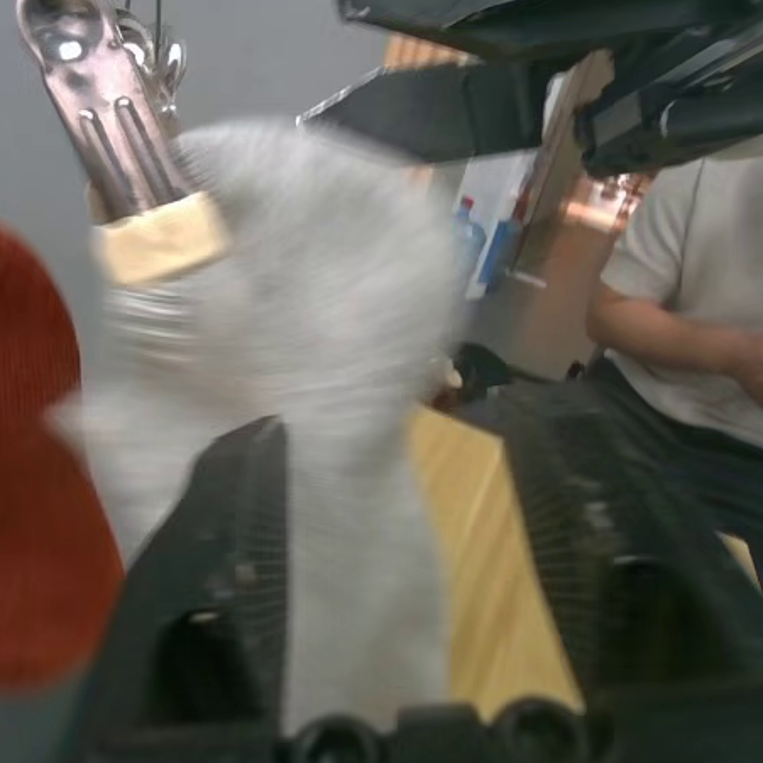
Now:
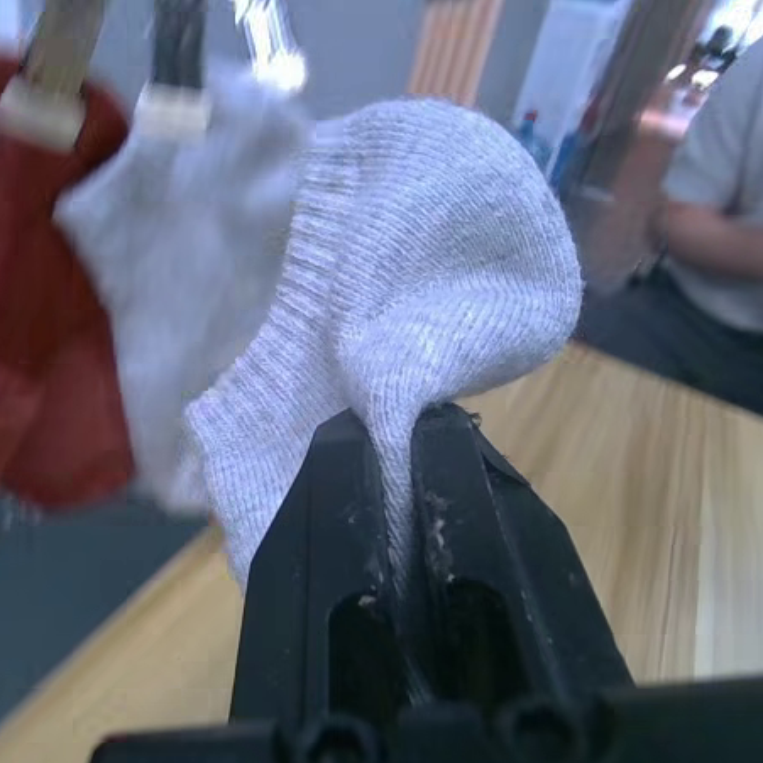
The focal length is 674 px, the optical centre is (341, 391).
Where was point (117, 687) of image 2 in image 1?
out of view
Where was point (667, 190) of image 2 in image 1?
[605, 281]
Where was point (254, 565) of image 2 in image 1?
on the gripper
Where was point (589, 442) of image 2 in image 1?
hidden
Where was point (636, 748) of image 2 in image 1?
on the gripper
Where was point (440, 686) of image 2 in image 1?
on the gripper
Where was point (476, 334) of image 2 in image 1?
moved
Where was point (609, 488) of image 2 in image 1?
hidden
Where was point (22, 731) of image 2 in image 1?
out of view
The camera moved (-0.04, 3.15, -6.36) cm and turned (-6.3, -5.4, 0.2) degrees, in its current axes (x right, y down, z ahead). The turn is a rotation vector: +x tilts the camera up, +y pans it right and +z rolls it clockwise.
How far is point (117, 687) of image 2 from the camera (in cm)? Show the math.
Same point in image 1: out of view, so can't triangulate
Depth by eye ≈ 23.8 cm
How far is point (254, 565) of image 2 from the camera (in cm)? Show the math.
Same point in image 1: it moves with the camera, so can't triangulate
Depth by eye ≈ 6.8 cm
